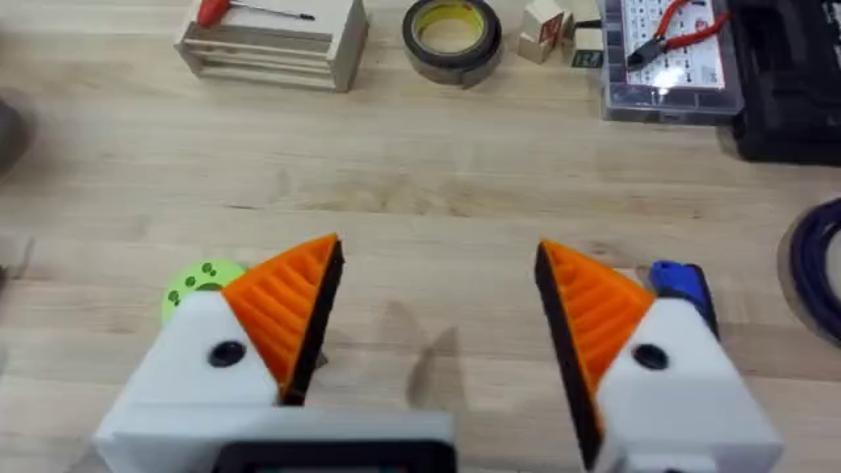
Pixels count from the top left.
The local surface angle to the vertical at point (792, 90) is 86°.
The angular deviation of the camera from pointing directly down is 21°.
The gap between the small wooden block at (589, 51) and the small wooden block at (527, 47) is 2.1 cm.
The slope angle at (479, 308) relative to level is 0°.
